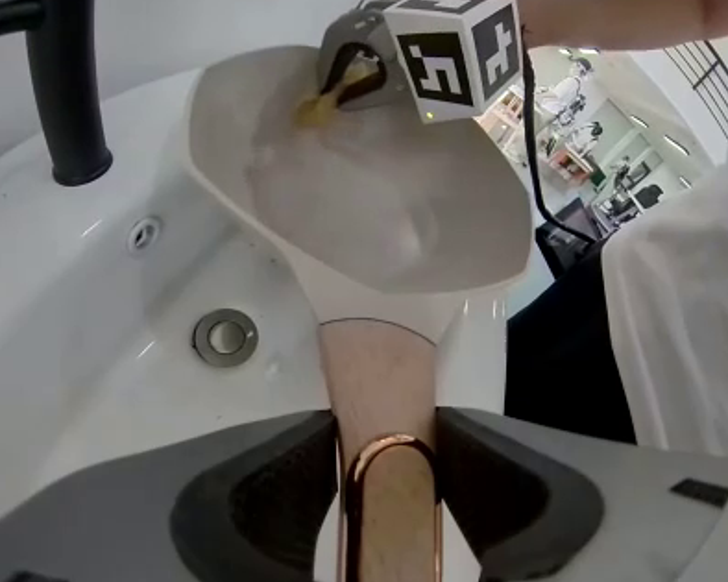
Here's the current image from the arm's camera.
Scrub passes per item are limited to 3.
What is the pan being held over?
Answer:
A white sink
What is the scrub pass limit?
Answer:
The limit is 3 scrub passes per item.
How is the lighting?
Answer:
The scene is brightly lit, with shiny reflections on the smooth white surfaces.
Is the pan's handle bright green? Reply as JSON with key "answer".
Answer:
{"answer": "no"}
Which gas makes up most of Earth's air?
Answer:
Nitrogen
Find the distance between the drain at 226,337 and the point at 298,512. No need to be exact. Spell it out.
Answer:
Nine inches
